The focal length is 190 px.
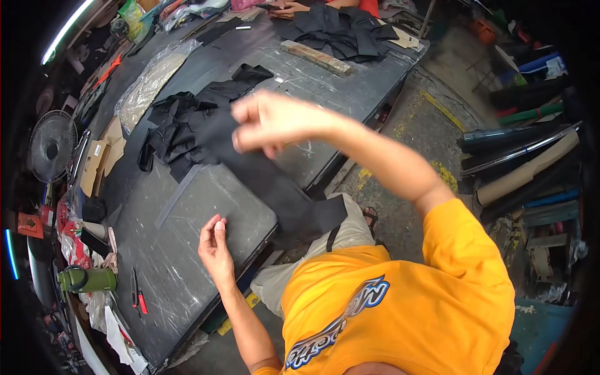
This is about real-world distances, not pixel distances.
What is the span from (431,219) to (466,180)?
1.65 metres

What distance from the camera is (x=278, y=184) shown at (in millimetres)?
306

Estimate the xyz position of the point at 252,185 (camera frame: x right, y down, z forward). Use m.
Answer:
(-0.074, -0.017, 0.288)

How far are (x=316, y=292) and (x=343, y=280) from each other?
59 millimetres

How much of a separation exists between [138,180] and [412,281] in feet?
2.62

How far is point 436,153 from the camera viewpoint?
130.8cm

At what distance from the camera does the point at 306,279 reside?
383 millimetres

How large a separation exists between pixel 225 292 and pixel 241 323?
8.4cm

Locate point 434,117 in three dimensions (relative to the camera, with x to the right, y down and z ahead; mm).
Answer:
(1227, -724, 1336)

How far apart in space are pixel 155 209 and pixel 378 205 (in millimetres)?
1244

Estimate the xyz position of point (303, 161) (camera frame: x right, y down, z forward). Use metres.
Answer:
(0.007, -0.080, 0.436)

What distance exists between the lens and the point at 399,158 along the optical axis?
0.25m

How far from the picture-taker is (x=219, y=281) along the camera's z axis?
0.33 m

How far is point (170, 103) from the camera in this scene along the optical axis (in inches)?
17.68

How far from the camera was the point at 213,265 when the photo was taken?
332 millimetres

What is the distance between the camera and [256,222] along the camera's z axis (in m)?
0.41

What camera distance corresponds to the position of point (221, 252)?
1.113ft
